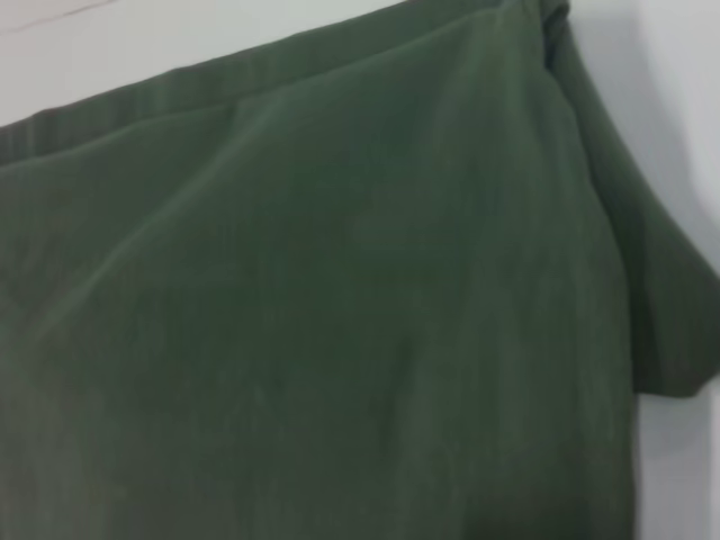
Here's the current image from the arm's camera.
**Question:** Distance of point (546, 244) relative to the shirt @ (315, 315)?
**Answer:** Roughly 8.8 cm.

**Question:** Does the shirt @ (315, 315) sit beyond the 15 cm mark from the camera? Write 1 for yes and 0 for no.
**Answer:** 1

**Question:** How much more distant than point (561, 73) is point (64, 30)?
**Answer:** Roughly 13.0 cm.

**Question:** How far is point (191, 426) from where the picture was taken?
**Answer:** Roughly 26.1 cm.

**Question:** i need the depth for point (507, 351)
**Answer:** Roughly 21.9 cm.

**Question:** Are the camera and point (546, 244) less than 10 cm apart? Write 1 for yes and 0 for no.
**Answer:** 0

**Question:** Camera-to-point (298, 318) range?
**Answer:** Roughly 25.7 cm.

